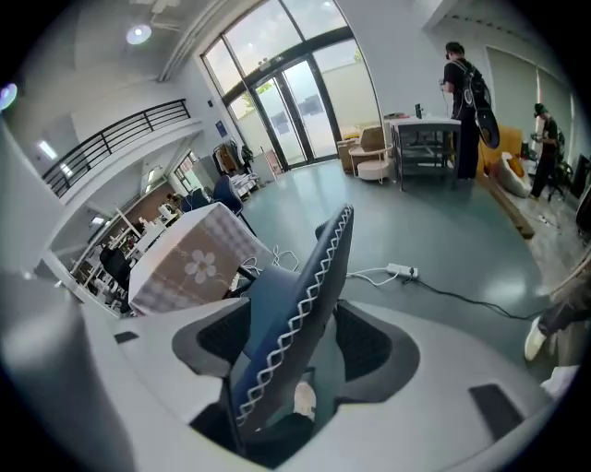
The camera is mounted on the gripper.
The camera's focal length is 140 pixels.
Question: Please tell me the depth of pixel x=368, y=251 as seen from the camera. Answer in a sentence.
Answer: The z-distance from the camera to pixel x=368, y=251 is 103 centimeters.

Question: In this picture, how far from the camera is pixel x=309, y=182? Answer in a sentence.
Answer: The depth of pixel x=309, y=182 is 262 centimeters.

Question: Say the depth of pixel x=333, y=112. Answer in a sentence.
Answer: Along the camera's viewing axis, pixel x=333, y=112 is 236 centimeters out.

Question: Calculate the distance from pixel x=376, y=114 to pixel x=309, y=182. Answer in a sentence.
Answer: The actual distance between pixel x=376, y=114 and pixel x=309, y=182 is close to 201 centimeters.

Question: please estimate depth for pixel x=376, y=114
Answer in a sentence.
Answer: The camera is separated from pixel x=376, y=114 by 205 centimeters.

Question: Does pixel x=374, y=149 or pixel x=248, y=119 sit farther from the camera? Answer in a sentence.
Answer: Depth comparison of pixel x=374, y=149 and pixel x=248, y=119: the farther is pixel x=248, y=119.

